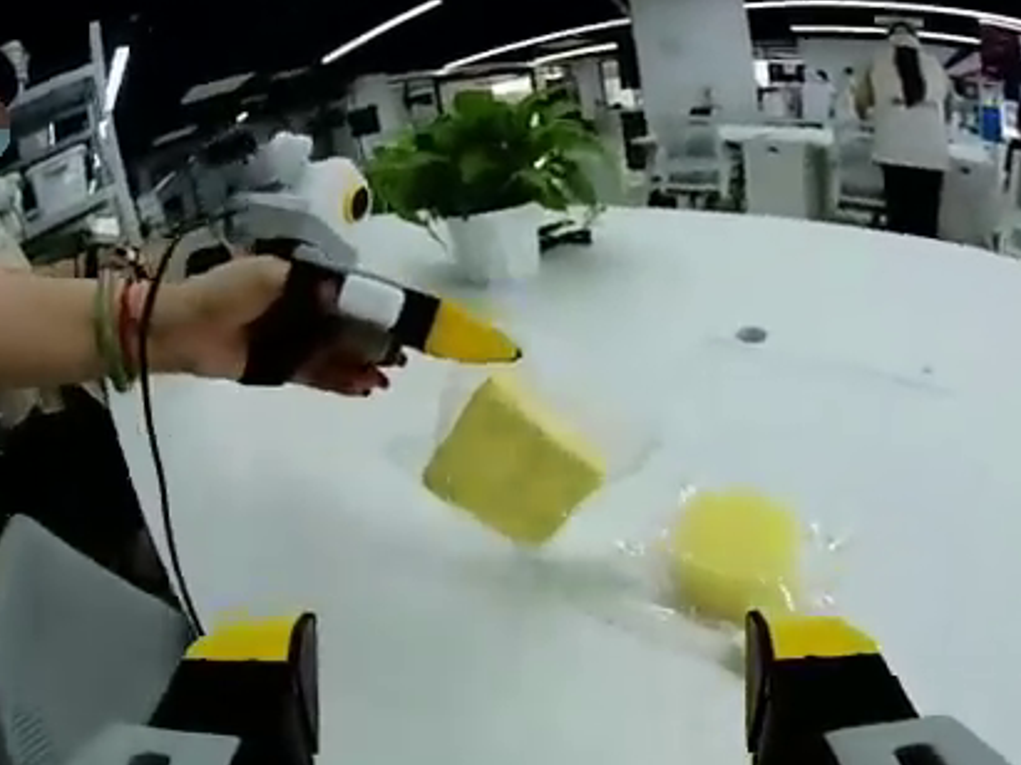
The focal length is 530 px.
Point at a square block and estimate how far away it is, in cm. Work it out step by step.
Pixel: (510, 458)
Endpoints: (458, 420), (563, 522)
Size in the image = sqrt((563 - 458)^2 + (522 - 420)^2) = 146 px
Actual size: about 8.7 cm
Distance = focal length * actual size / size in the image = 530 * 8.7 / 146 = 31.6 cm
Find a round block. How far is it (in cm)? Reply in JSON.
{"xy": [734, 547], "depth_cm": 27.8}
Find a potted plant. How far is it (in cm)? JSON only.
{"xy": [485, 175], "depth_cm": 73.3}
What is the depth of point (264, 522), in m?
0.431
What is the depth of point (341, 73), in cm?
521.6
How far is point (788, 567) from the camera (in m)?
0.257
